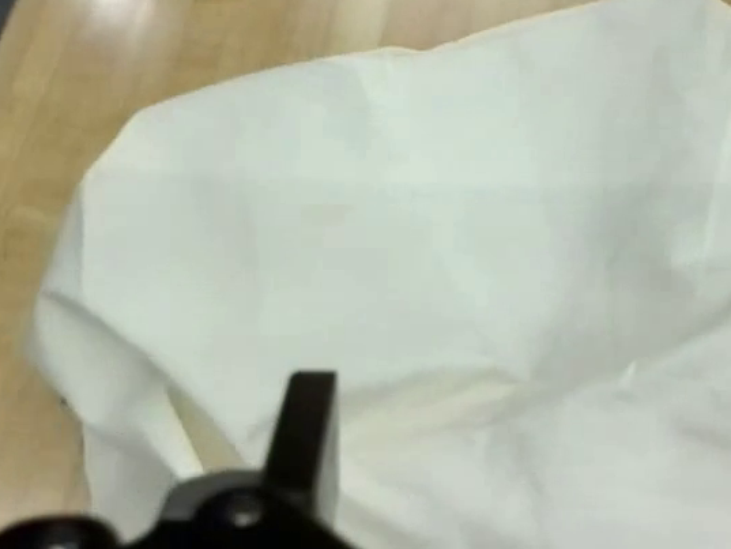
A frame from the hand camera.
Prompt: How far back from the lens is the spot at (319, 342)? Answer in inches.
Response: 15.4 inches

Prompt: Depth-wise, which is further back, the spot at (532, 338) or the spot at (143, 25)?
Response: the spot at (143, 25)

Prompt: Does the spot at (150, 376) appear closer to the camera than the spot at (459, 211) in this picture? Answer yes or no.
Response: yes

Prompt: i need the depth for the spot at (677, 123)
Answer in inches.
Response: 17.1 inches

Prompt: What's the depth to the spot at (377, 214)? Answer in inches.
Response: 16.7 inches

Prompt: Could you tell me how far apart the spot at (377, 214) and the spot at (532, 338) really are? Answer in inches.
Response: 3.3 inches

